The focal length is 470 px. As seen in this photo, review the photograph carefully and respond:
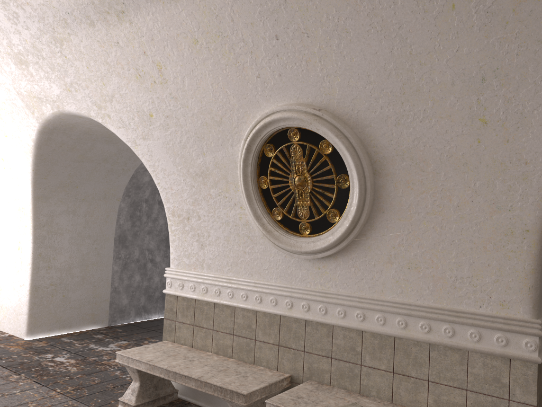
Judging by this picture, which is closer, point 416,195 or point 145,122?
point 416,195

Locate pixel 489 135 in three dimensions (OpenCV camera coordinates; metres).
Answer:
(1.34, -0.42, 2.89)

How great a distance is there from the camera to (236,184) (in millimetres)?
4176

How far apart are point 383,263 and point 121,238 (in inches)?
205

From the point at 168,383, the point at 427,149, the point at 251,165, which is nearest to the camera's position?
the point at 427,149

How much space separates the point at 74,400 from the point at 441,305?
11.1 feet

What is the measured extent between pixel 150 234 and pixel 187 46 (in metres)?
4.80

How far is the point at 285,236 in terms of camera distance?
3.87 meters

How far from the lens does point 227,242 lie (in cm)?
434

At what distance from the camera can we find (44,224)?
6.51 m

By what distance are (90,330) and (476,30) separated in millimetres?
6533

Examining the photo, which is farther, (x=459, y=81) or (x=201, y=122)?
(x=201, y=122)

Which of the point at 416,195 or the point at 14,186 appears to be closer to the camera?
the point at 416,195

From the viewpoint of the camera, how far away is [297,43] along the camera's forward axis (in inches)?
129

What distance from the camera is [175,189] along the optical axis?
4.64 m

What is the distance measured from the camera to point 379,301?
3.46 meters

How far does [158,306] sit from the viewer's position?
26.9 ft

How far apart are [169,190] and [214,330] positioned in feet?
4.72

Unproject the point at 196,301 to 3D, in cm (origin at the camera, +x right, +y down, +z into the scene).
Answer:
(-72, 95, 454)

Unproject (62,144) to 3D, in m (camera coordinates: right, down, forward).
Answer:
(-2.70, -0.76, 6.06)

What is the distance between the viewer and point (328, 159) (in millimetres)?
3554

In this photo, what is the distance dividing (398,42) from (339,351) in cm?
227

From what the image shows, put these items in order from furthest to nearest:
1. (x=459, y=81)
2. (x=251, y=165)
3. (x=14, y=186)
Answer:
1. (x=14, y=186)
2. (x=251, y=165)
3. (x=459, y=81)
